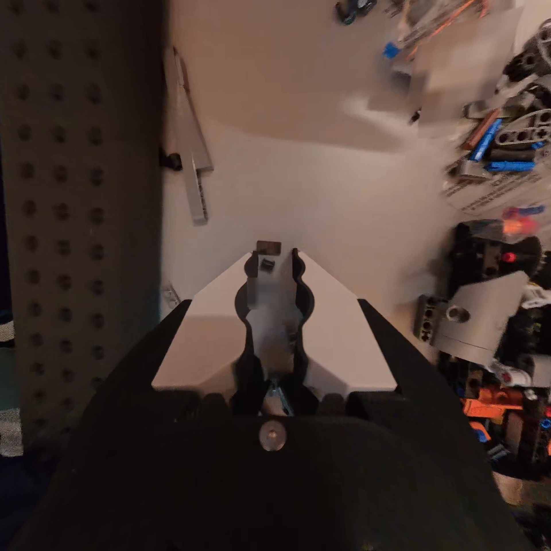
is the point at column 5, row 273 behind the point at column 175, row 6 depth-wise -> yes
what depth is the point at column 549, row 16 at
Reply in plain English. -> The point at column 549, row 16 is at a depth of 12.8 centimeters.
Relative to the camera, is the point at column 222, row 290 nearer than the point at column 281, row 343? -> yes
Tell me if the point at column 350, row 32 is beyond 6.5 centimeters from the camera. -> yes
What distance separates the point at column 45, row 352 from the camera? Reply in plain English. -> Relative to the camera, the point at column 45, row 352 sits at a depth of 15.5 centimeters.
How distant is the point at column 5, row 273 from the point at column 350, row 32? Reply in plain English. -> The Euclidean distance from the point at column 350, row 32 to the point at column 5, row 273 measures 33.2 centimeters.
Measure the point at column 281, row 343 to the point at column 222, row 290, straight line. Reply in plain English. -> Straight-line distance, the point at column 281, row 343 to the point at column 222, row 290: 8.4 centimeters.
